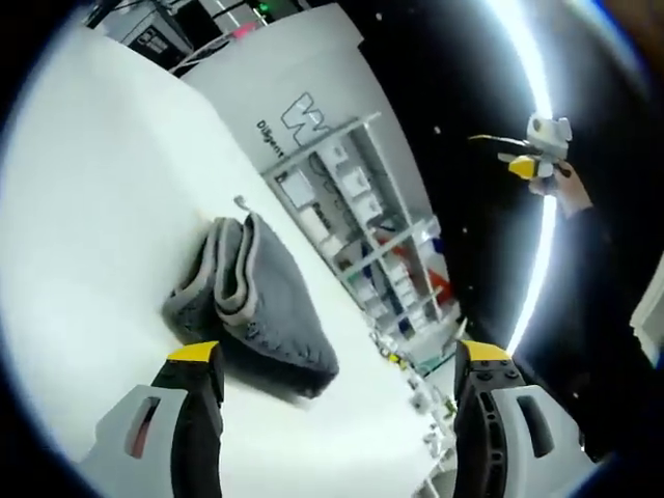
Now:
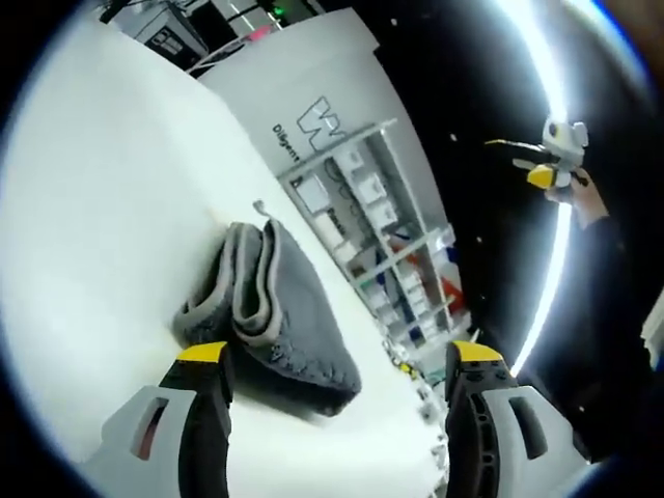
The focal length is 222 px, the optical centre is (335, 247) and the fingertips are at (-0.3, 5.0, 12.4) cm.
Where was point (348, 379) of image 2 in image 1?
[323, 359]
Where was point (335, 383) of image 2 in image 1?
[311, 363]
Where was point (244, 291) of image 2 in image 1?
[224, 277]
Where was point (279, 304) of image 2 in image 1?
[255, 287]
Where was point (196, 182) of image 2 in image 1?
[181, 181]
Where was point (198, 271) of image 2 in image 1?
[184, 262]
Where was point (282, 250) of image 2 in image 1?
[260, 241]
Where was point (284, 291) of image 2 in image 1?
[262, 278]
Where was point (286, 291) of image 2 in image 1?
[264, 278]
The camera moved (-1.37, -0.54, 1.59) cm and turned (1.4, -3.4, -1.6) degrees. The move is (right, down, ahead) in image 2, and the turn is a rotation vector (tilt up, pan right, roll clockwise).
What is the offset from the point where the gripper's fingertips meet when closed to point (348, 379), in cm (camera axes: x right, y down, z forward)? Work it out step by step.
Same point in image 1: (323, 359)
Lens distortion: too large to triangulate
Depth ≈ 17.2 cm
Right of the camera ≈ 1.1 cm
Down from the camera ≈ 11.7 cm
Offset = (right, down, depth) − fingertips = (1.1, 11.7, 17.2) − (-0.3, 5.0, 12.4) = (1.4, 6.7, 4.8) cm
Between the fingers? no
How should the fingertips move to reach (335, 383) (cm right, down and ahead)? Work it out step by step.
Same point in image 1: (311, 363)
Lens distortion: too large to triangulate
Depth ≈ 16.1 cm
Right of the camera ≈ 0.0 cm
Down from the camera ≈ 11.4 cm
Offset = (right, down, depth) − fingertips = (0.0, 11.4, 16.1) − (-0.3, 5.0, 12.4) = (0.3, 6.4, 3.7) cm
Between the fingers? no
